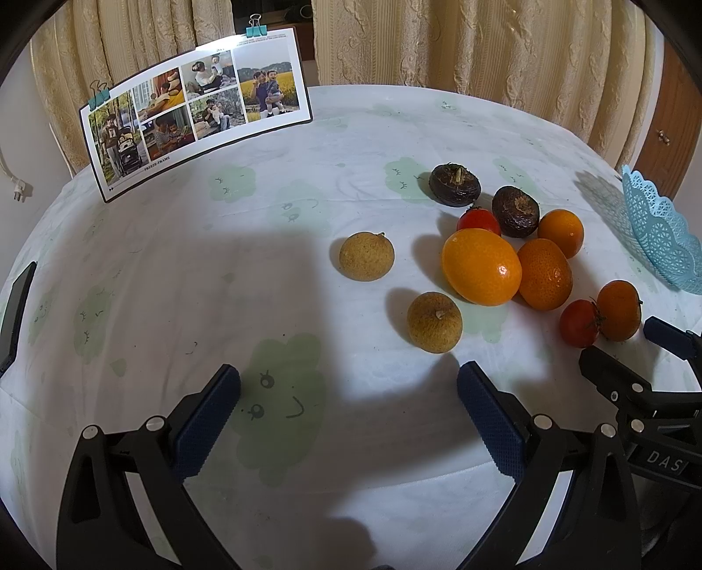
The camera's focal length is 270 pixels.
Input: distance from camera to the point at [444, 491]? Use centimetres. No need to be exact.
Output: 8 cm
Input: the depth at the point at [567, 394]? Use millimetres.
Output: 100 mm
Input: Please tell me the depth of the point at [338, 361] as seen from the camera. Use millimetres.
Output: 118 mm
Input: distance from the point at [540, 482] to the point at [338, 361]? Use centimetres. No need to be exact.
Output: 10 cm
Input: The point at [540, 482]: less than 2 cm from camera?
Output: no
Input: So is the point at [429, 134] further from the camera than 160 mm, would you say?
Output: yes
